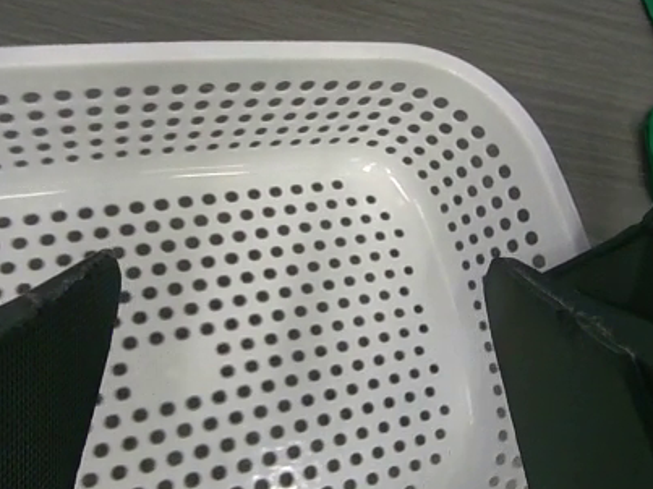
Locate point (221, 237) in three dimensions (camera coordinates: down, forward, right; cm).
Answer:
(-0.4, 32.2, -5.3)

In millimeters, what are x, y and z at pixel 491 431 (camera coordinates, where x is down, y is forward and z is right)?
(92, 325, 82)

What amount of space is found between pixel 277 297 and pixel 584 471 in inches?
8.99

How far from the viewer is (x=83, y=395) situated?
12.5 cm

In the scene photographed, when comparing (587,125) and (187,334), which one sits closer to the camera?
(187,334)

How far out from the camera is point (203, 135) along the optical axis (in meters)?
0.303

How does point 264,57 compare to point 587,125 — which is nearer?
point 264,57

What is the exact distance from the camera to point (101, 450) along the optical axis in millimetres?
280

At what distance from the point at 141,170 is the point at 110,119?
0.048m

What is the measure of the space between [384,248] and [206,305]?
97mm

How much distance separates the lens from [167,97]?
10.48 inches

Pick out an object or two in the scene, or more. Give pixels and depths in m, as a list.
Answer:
- basket [209,59]: 0.247 m

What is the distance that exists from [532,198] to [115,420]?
0.213m

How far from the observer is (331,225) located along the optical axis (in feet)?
1.107

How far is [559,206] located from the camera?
0.938 feet

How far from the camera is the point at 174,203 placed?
1.052ft

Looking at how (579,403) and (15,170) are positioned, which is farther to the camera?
(15,170)

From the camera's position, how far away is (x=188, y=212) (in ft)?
1.052
